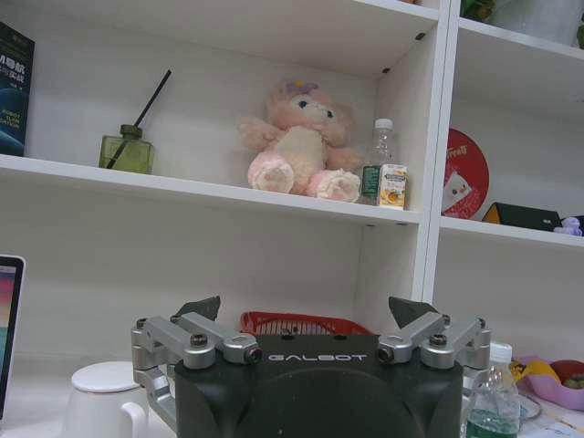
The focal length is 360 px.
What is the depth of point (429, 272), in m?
0.582
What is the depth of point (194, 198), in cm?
60.1
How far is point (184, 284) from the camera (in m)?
0.737
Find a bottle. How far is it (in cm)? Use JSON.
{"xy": [494, 417], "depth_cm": 41.5}
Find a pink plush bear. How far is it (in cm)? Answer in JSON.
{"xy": [305, 159], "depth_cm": 65.4}
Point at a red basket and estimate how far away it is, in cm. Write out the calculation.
Position in the image: (288, 319)
Opposite edges: (241, 323), (357, 324)
Span in the image = √((357 - 241)² + (324 - 323)²) = 116 px
Physical span ≈ 24.6 cm
Depth = focal length · physical span / span in the image = 360 · 24.6 / 116 = 76.3 cm
